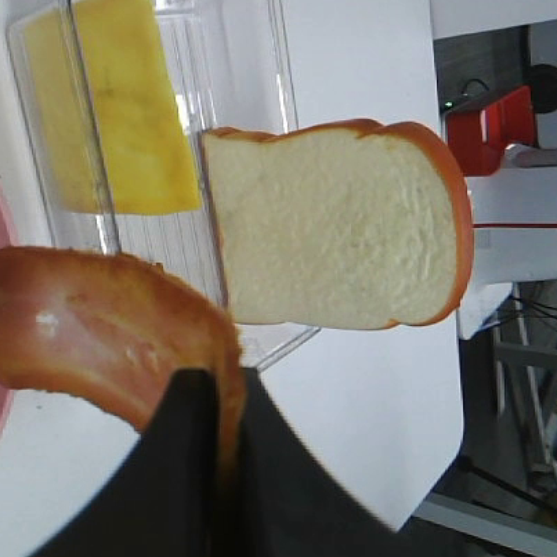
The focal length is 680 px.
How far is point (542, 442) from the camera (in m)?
3.08
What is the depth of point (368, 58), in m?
0.50
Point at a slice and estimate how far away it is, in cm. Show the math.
Position in the image: (343, 219)
Opposite edges: (220, 234), (470, 217)
Apparent size = sqrt((470 - 220)^2 + (234 - 217)^2) = 251 px
Actual size ≈ 13.0 cm
Depth = focal length * actual size / apparent size = 680 * 13.0 / 251 = 35.2 cm
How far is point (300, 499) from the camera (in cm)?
7.7
